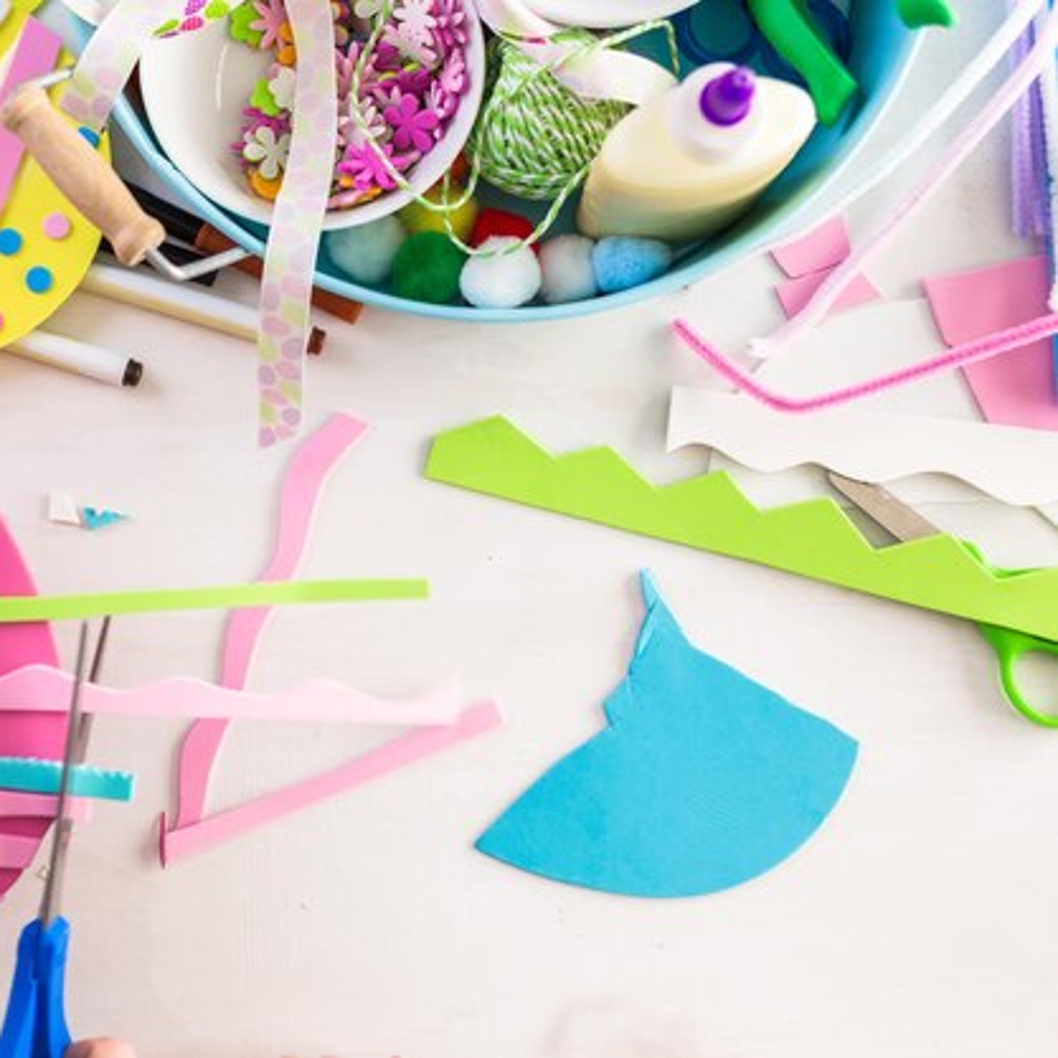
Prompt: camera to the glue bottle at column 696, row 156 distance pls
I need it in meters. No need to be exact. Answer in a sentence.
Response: The glue bottle at column 696, row 156 lies at roughly 0.66 m from the camera.

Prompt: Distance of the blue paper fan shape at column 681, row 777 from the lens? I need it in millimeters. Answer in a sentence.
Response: The z-distance from the camera to the blue paper fan shape at column 681, row 777 is 732 mm.

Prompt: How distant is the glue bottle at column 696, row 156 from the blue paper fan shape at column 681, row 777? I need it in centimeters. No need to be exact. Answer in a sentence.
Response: The straight-line distance between the blue paper fan shape at column 681, row 777 and the glue bottle at column 696, row 156 is 21 cm.

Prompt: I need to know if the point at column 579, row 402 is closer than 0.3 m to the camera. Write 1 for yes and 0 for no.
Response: 0

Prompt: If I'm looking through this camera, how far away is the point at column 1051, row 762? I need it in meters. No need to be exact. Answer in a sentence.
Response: The depth of the point at column 1051, row 762 is 0.74 m.

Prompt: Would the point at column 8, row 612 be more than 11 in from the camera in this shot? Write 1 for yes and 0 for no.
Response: 1

